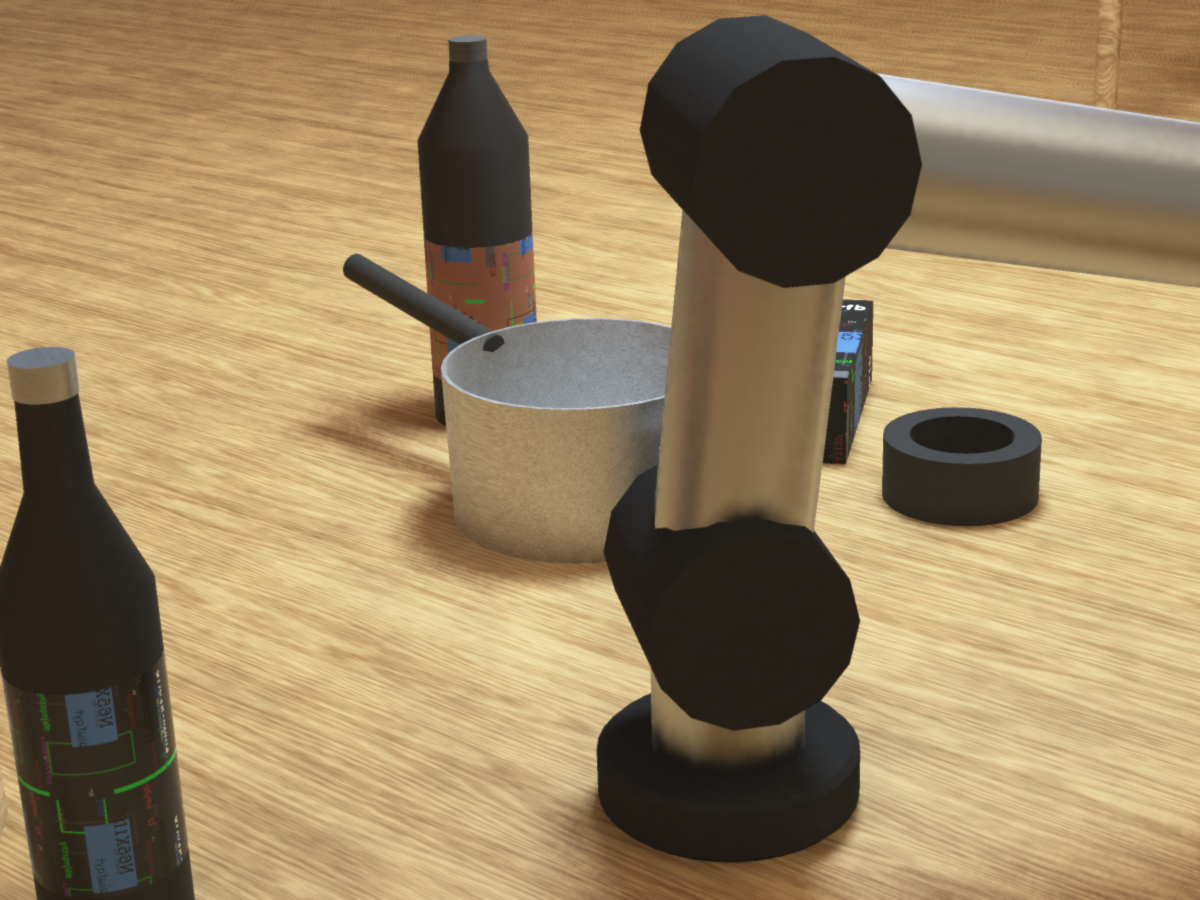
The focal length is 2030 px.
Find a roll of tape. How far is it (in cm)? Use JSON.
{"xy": [961, 477], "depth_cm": 143.1}
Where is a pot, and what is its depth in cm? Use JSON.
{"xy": [540, 454], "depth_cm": 137.8}
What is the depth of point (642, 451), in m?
1.383
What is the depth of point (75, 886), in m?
0.970
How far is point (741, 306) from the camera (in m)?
0.976
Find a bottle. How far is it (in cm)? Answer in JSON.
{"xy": [84, 667], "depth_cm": 92.8}
